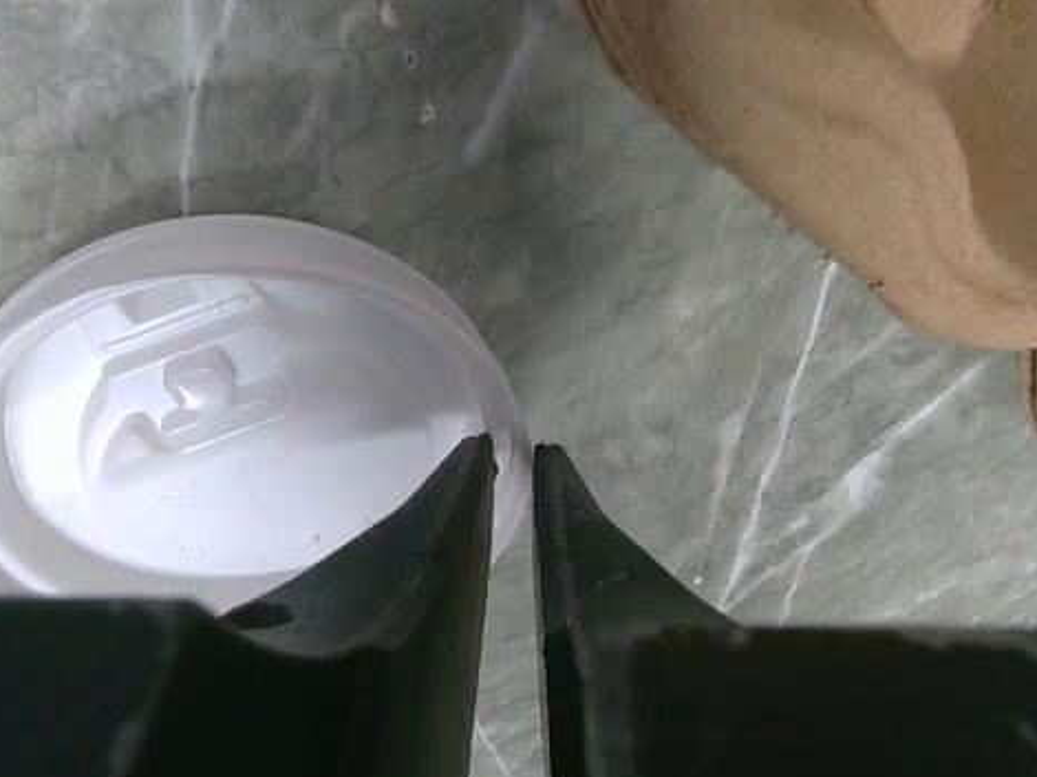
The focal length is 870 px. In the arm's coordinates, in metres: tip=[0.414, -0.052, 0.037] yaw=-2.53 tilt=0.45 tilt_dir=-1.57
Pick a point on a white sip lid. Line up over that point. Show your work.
White sip lid: pixel (219, 394)
Going straight down, the gripper lands at: (491, 404)
Error right in the picture ≈ -0.049 m
Error up in the picture ≈ 0.007 m
Picture right, in the arm's axes = (cos(yaw), sin(yaw)) = (cos(-2.53), sin(-2.53)) = (-0.819, -0.574)
Picture up, in the arm's axes = (-sin(yaw), cos(yaw)) = (0.574, -0.819)
Move = error right × picture right + error up × picture up = -0.049 × (-0.819, -0.574) + 0.007 × (0.574, -0.819) = (0.044, 0.022) m
Target = tip + move = (0.414, -0.052) + (0.044, 0.022) = (0.458, -0.030) m
Length of the move = √(0.044² + 0.022²) = 0.049 m
Lined up to begin with (within 0.02 m)? 0.049 ≥ 0.02, so no
